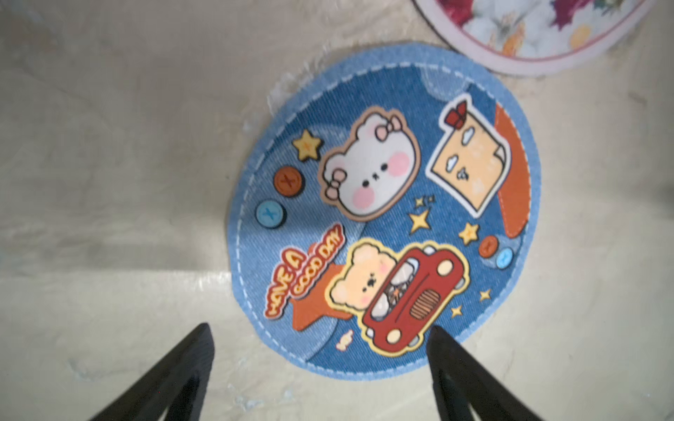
Operator: Does moving the rose-printed coaster near <523, 37> to the image centre require increasing its x-coordinate?
Robot: no
Operator: Seen through the back of a slide of this image, which side holds the rose-printed coaster near <523, 37>, left or right?
Robot: left
